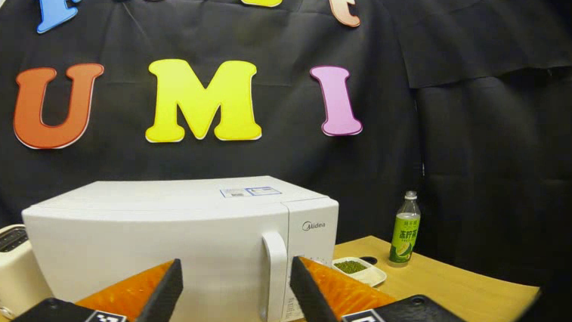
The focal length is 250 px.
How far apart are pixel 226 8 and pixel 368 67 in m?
0.60

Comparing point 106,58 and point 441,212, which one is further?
point 441,212

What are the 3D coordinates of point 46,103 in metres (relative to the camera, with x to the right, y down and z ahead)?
(-0.667, -0.189, 0.411)

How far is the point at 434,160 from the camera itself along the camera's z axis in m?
0.88

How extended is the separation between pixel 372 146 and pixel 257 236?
2.454ft

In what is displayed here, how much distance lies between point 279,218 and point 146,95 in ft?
1.90

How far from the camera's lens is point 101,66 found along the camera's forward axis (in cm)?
49.9

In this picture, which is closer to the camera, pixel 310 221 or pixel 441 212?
pixel 310 221

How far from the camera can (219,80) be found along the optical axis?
2.240 feet

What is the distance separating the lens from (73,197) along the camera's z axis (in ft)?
0.80

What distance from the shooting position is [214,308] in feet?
0.80

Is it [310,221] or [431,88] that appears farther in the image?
[431,88]

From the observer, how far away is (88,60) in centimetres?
47.7

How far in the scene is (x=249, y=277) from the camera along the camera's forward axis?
25.7cm

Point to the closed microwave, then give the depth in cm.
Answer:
(153, 237), 20.4 cm

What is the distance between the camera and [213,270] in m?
0.24

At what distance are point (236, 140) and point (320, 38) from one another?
1.812 feet

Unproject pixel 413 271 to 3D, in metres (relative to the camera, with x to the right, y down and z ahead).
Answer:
(0.310, 0.284, 0.449)
